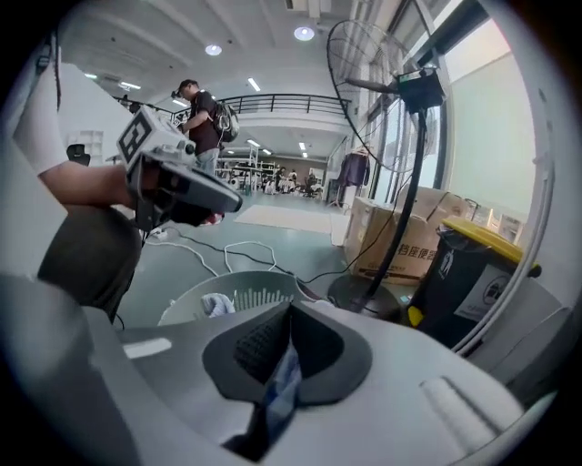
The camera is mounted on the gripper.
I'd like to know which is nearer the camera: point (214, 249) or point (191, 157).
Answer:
point (191, 157)
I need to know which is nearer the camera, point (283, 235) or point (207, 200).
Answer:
point (207, 200)
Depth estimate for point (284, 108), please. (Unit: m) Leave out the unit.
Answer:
3.809
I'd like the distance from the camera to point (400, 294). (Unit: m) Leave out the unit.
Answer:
0.681
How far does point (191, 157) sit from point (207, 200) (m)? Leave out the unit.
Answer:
0.096
